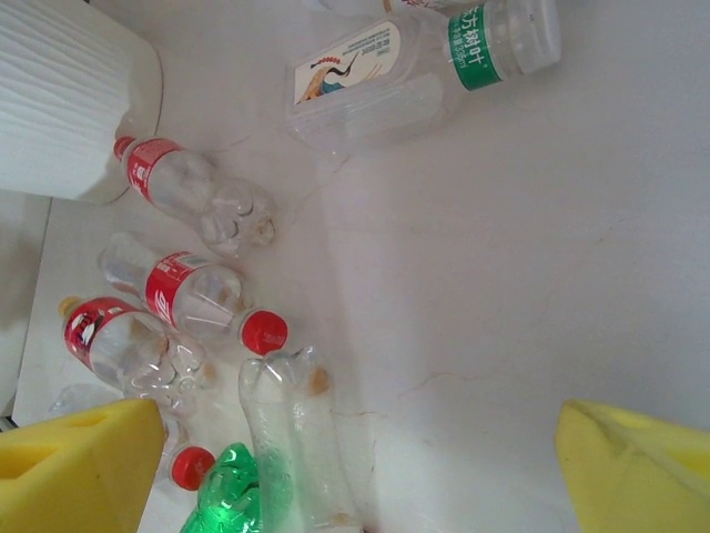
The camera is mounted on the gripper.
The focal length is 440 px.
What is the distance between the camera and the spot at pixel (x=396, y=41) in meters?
About 0.235 m.

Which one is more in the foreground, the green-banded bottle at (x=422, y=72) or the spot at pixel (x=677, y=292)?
The spot at pixel (x=677, y=292).

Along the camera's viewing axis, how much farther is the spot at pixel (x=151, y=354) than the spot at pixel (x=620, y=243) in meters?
About 0.159 m.

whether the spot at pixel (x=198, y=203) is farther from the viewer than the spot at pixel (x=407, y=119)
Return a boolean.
True

